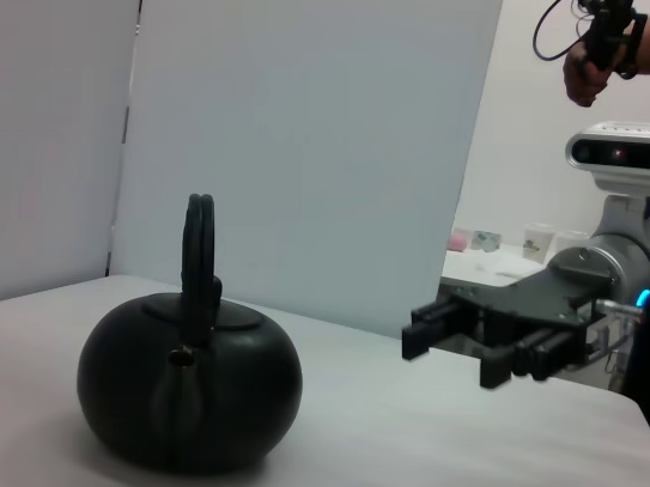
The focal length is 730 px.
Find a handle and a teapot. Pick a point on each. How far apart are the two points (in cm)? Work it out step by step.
Handle: pixel (200, 257), depth ≈ 39.0 cm
Teapot: pixel (192, 387), depth ≈ 36.4 cm
Difference in the image plane ≈ 6.6 cm
Depth difference = 39.0 - 36.4 = 2.6 cm
Distance = sqrt(difference in the image plane^2 + depth difference^2) = sqrt(6.6^2 + 2.6^2) = 7.1 cm
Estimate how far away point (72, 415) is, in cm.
47.0
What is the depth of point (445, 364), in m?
0.740
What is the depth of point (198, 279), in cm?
39.0
